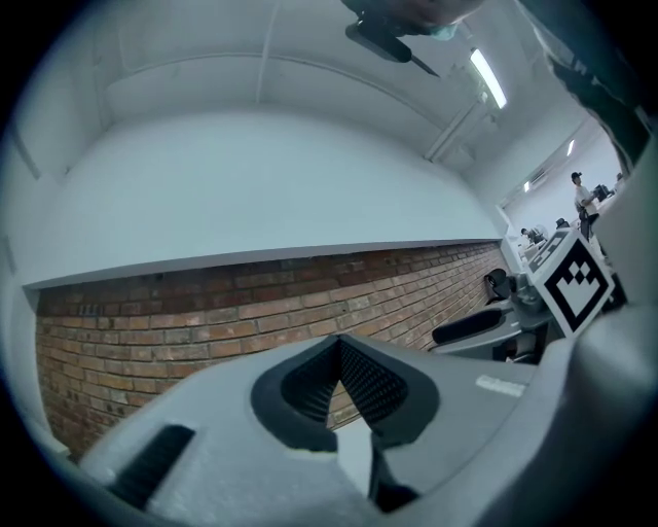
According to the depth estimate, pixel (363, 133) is 135 cm from the camera.
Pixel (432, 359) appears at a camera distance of 7 cm.
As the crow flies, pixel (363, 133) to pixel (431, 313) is 177 cm.
